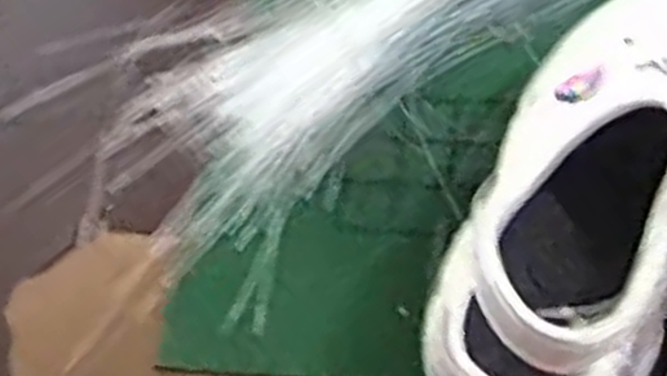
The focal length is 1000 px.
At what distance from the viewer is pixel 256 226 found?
0.53 meters

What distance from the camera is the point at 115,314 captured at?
520mm

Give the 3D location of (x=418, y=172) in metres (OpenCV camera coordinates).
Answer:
(0.046, -0.008, 0.538)

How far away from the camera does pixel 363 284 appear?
1.685ft

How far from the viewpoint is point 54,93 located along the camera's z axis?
58.7cm

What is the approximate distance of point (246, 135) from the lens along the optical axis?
0.55 m

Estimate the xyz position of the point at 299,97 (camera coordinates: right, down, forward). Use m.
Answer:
(-0.019, -0.051, 0.561)

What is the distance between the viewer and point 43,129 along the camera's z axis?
1.888 feet

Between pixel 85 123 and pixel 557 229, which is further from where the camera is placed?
pixel 85 123

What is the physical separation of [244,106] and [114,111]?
0.07 metres

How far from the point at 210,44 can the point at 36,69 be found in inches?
4.05

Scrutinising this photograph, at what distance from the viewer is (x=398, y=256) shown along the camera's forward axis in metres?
0.52

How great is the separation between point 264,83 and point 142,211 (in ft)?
0.32

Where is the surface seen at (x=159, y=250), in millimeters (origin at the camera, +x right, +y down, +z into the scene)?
(-90, 32, 529)

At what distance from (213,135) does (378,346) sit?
15.0 centimetres

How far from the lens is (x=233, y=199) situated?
0.53 m

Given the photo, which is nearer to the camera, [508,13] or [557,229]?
[557,229]

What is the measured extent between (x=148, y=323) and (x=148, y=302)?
0.036ft

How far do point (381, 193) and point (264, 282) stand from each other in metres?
0.08

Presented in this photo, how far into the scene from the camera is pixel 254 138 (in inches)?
21.64
